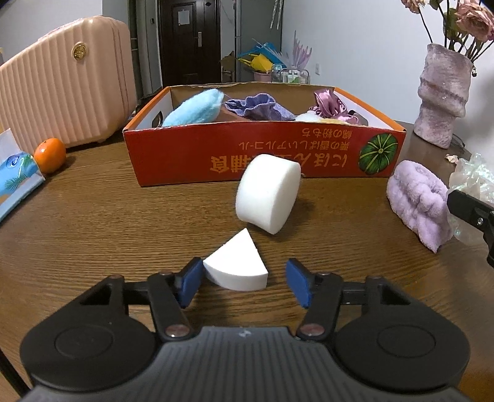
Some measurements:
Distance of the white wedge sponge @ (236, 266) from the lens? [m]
0.150 metres from the camera.

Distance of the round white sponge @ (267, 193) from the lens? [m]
0.163 metres from the camera.

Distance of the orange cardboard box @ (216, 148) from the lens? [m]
0.228 metres from the camera.

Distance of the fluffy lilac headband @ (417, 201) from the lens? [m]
0.179 metres from the camera.

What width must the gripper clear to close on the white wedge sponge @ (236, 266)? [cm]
Close to 3.9 centimetres.

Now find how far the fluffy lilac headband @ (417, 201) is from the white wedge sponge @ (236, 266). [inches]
Roughly 7.1 inches in a straight line.

